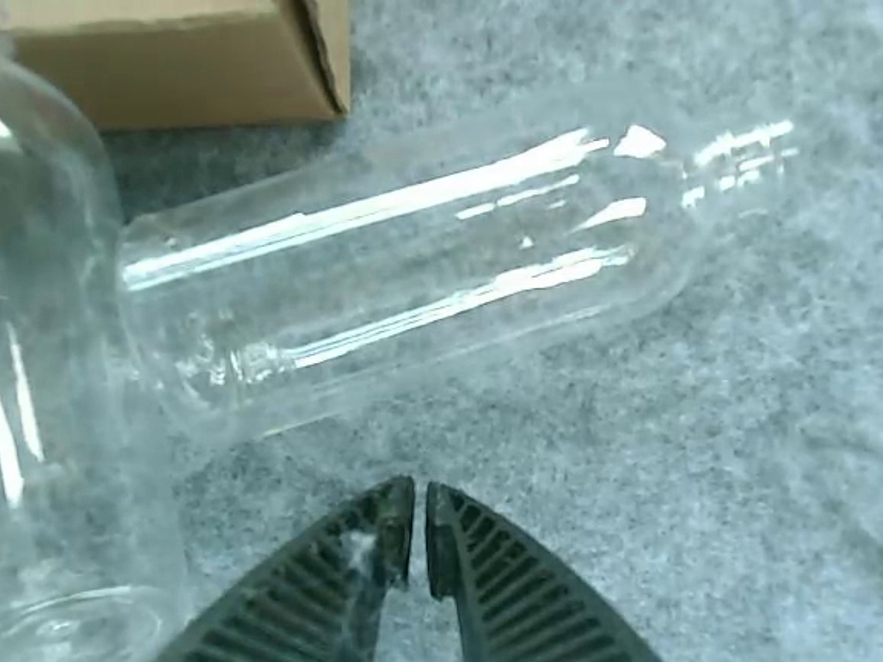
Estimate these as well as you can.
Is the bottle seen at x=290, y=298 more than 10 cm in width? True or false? False.
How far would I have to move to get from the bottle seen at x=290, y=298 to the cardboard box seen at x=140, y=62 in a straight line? 4.9 cm.
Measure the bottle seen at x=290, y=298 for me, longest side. 14.1 cm.
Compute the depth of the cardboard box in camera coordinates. 11.8 cm.
